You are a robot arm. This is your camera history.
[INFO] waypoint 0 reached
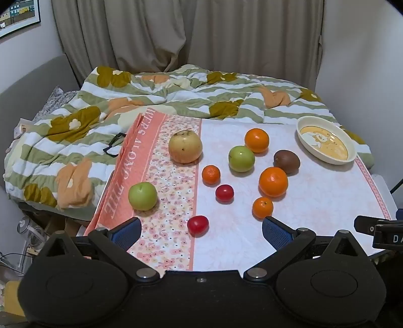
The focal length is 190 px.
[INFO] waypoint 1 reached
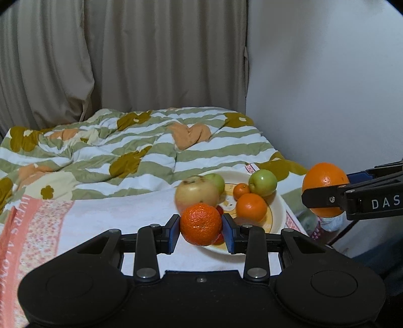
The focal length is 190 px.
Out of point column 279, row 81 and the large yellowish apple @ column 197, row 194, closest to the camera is the large yellowish apple @ column 197, row 194.
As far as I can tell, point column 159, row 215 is 0.348 m from the camera.
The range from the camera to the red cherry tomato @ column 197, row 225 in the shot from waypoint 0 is 0.288 m.
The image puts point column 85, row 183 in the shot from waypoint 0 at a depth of 0.623 m.
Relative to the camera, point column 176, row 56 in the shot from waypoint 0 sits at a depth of 1.199 m.
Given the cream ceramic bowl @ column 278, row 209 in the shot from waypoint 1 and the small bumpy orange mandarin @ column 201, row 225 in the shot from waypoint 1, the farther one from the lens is the cream ceramic bowl.
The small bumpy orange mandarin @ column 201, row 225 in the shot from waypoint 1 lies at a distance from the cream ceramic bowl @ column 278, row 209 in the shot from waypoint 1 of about 0.248 m.
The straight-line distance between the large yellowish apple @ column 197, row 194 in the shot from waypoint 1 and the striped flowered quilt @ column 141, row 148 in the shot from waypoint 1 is 0.637 m.
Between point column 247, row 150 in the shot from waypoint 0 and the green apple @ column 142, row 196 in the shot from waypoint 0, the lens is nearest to the green apple @ column 142, row 196 in the shot from waypoint 0.
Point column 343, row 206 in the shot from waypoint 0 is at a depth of 0.320 m.
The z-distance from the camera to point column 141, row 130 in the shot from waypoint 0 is 0.483 m.
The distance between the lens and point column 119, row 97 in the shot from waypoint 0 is 0.943 m.
